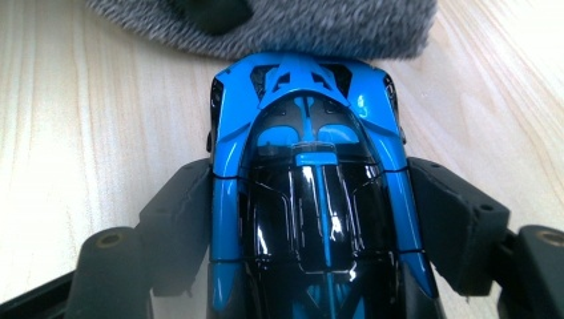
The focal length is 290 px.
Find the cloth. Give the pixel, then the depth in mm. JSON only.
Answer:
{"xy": [299, 25], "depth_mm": 106}

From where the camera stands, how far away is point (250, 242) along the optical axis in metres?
0.071

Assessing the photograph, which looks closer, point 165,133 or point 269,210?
point 269,210

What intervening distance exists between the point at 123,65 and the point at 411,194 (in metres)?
0.137

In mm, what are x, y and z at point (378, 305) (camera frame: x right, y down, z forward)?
(22, 32, 64)

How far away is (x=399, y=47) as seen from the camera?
10.0cm

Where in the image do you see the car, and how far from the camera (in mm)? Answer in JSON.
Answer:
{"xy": [313, 165], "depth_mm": 75}

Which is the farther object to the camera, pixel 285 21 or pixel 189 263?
pixel 285 21

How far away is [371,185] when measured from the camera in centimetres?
7.5

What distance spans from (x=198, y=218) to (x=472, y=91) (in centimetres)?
13.5

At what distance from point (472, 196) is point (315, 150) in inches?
1.50

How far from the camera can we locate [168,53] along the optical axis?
0.141 m

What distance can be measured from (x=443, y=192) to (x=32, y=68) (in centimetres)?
17.9

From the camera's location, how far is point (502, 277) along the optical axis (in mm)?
60

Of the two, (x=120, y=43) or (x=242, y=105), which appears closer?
(x=242, y=105)

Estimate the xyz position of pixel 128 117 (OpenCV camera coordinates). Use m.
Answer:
(-0.067, -0.018, 0.126)

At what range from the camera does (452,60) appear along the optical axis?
0.142 metres

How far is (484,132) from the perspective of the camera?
0.413ft

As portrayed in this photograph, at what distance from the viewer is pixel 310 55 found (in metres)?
0.099
